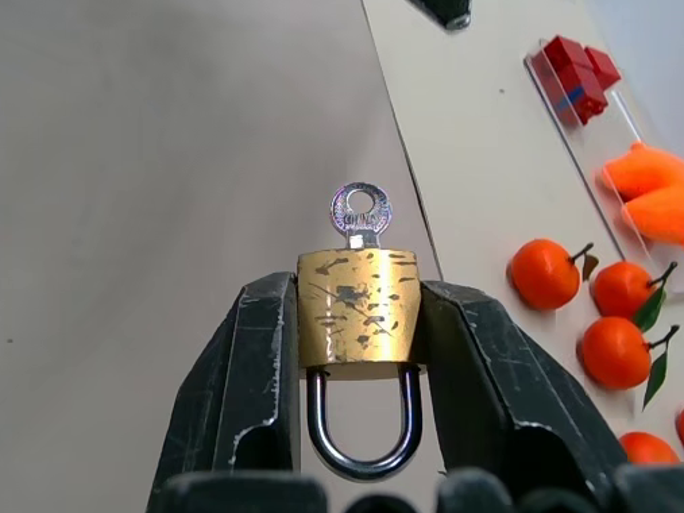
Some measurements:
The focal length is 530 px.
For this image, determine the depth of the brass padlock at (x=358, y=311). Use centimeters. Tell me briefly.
Maybe 9.5 cm.
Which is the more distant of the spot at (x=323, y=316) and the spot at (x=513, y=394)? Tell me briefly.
The spot at (x=323, y=316), I'd say.
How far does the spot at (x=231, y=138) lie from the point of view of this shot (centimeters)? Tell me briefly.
Somewhere near 25.1 cm.
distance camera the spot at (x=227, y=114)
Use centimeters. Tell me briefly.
Estimated at 25.7 cm.
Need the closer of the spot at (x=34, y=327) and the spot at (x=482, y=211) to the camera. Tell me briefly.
The spot at (x=34, y=327) is closer.
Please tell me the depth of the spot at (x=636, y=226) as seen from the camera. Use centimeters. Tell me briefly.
The depth is 42.0 cm.
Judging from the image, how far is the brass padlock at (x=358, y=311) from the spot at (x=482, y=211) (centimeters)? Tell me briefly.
roughly 25.8 cm
